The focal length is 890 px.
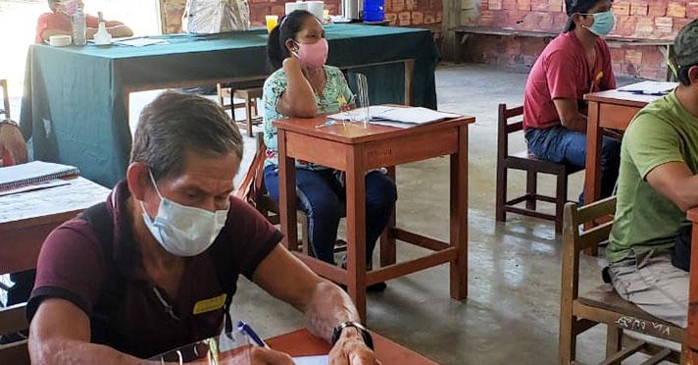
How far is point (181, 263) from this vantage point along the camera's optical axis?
1.58m

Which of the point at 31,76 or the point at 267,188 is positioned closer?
the point at 267,188

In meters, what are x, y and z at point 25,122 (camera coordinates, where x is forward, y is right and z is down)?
(5.04, -1.85, -0.35)

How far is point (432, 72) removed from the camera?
19.8 ft

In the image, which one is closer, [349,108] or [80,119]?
[349,108]

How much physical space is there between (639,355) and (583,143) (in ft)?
4.31

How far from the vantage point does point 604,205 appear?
8.26 feet

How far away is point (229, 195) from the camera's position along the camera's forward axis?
154 centimetres

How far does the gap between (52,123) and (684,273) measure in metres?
3.66

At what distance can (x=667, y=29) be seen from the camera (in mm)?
9188

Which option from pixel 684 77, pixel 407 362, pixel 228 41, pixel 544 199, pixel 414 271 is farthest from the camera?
pixel 228 41

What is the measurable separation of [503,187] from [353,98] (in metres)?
1.18

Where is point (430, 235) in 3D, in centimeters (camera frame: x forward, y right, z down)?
(429, 39, 26)

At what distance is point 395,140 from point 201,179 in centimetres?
174

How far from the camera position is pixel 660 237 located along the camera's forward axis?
2421mm

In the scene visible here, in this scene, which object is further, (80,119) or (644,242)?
(80,119)

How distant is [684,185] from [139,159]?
134cm

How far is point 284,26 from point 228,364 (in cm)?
257

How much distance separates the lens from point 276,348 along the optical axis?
144cm

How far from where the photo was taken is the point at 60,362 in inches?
50.9

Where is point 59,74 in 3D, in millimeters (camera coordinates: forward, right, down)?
(4805, -1577, -589)

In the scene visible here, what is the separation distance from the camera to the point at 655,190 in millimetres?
2407

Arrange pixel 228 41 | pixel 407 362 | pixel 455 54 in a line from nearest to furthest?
pixel 407 362, pixel 228 41, pixel 455 54
